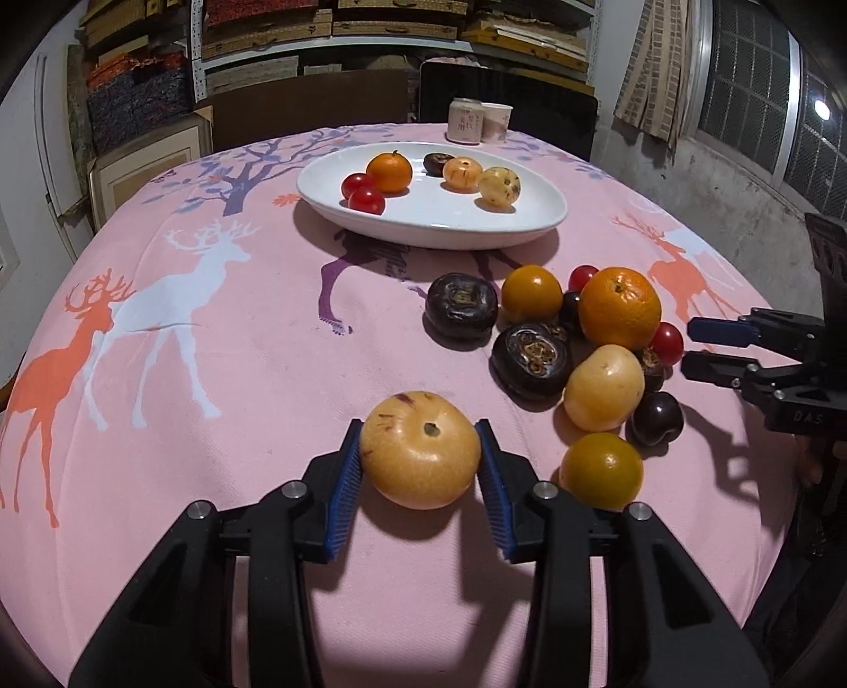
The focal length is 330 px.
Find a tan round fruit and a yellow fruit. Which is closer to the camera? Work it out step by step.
Tan round fruit: at (421, 450), depth ≈ 9.5 cm
Yellow fruit: at (604, 388), depth ≈ 12.3 cm
Compare the depths: 9.5 < 12.3
Closer to the camera: tan round fruit
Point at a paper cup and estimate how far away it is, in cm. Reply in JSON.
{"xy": [496, 123], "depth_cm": 50.7}
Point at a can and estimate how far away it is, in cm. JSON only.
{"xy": [465, 120], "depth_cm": 48.2}
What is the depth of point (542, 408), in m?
0.15
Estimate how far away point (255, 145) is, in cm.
48.5
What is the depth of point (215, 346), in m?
0.16
